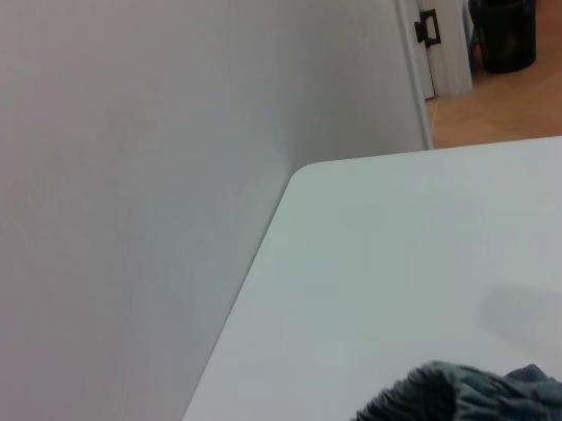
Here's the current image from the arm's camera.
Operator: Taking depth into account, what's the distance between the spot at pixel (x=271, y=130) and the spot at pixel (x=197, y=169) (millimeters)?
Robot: My estimate is 166mm.
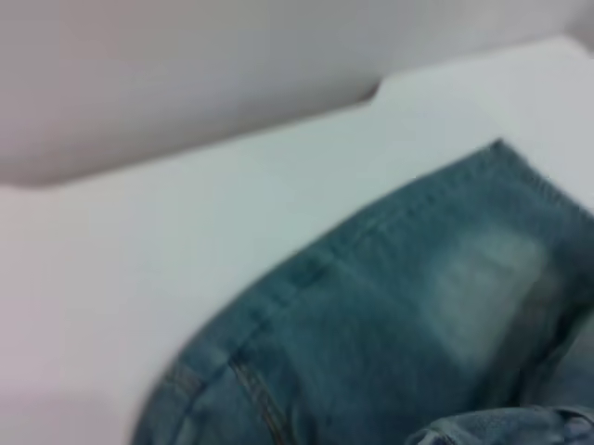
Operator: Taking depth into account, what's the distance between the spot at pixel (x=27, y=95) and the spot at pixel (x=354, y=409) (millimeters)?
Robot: My estimate is 264mm.
